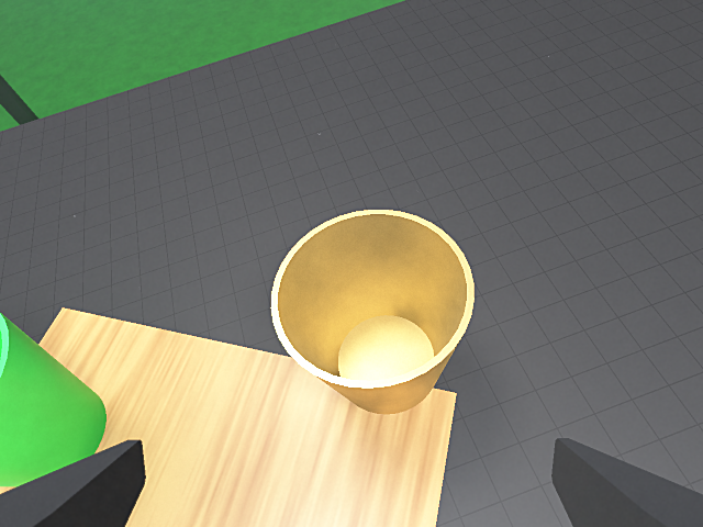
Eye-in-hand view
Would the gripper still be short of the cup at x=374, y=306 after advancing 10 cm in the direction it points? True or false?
true

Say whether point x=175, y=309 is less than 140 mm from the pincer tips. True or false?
false

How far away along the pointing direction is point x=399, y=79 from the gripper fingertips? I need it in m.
~0.367 m

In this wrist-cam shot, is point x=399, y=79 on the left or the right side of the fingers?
right

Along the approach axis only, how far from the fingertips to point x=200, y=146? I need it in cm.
~34.3 cm

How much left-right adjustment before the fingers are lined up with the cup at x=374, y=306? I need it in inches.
right 0.6 in

